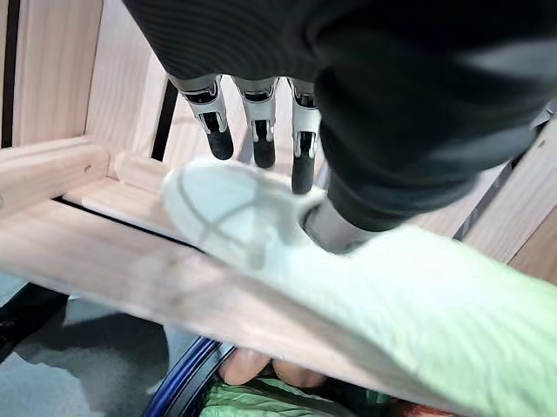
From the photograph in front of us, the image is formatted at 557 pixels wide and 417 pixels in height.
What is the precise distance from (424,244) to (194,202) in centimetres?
19.1

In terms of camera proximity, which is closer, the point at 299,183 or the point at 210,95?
the point at 210,95

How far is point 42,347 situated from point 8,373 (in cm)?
7.4

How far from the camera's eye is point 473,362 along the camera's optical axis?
16.4 centimetres

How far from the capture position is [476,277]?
21.3 cm

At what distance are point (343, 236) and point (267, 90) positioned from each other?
0.083 m

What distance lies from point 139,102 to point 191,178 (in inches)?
4.33

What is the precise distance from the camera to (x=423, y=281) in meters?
0.193

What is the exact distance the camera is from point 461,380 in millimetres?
158

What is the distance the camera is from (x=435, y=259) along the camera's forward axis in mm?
226

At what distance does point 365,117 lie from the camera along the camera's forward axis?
2.15 inches

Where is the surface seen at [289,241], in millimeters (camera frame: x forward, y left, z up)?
(174, -3, -10)

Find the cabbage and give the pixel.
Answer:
(418, 296)

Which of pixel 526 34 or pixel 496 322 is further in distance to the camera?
pixel 496 322

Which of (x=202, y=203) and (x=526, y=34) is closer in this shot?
(x=526, y=34)

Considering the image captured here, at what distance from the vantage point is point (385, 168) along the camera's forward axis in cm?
5.8

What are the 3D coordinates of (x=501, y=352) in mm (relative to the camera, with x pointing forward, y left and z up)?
(169, -133, -78)

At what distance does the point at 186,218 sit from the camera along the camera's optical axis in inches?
6.81
